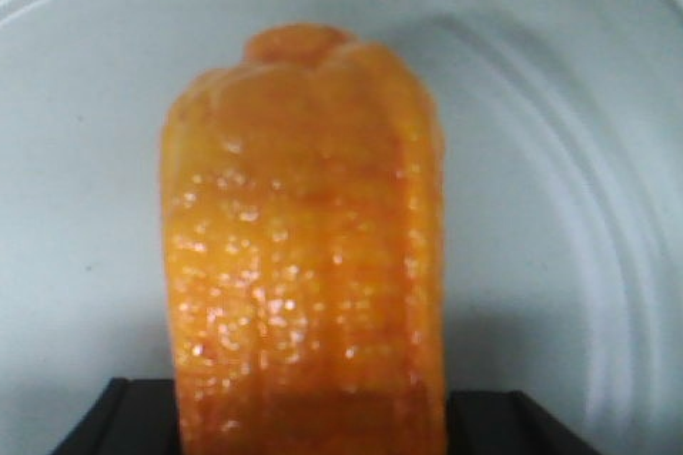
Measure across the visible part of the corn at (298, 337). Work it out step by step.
True span ≈ 3.6 cm
Edges: (173, 340), (439, 335)
Span in the image = √((439 − 173)² + (340 − 335)²) = 266 px
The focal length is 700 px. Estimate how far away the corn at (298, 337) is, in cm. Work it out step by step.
Distance = focal length × true span / span in the image = 700 × 3.6 / 266 = 9.5 cm
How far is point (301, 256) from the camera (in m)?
0.090
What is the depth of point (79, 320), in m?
0.129
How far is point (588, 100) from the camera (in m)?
0.127
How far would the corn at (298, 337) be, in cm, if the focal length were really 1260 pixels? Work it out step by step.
Distance = focal length × true span / span in the image = 1260 × 3.6 / 266 = 17.1 cm
